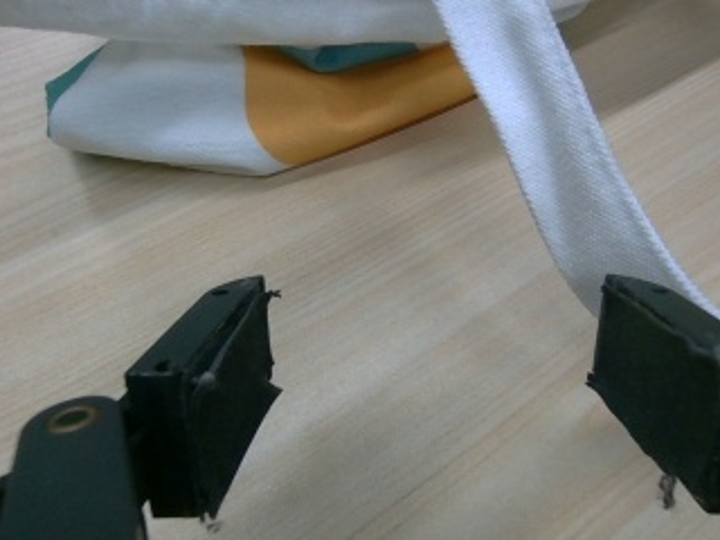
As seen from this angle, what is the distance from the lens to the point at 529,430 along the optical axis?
0.128m

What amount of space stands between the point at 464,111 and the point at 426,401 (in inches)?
4.76

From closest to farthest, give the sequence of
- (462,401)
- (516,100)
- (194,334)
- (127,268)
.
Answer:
(194,334) < (516,100) < (462,401) < (127,268)

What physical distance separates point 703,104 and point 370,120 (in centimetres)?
14.3

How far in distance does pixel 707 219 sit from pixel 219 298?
0.169m

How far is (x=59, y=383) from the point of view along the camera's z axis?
0.459ft

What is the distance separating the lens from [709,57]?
8.38 inches

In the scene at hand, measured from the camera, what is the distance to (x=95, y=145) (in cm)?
16.6

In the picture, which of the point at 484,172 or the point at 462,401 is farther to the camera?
the point at 484,172

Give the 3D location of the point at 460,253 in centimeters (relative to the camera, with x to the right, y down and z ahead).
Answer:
(3.3, -0.6, 16.0)

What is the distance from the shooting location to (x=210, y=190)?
17.7cm

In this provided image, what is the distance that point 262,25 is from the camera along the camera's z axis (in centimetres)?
14.9

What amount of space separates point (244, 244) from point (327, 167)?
0.140 ft

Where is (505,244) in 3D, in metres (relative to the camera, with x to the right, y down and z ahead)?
(0.049, -0.009, 0.161)

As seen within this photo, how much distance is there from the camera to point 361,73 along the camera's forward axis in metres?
0.188

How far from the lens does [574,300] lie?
0.149 meters

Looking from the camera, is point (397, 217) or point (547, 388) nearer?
point (547, 388)

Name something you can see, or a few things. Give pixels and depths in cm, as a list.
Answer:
- white bag strap [547, 158]: 11.0 cm
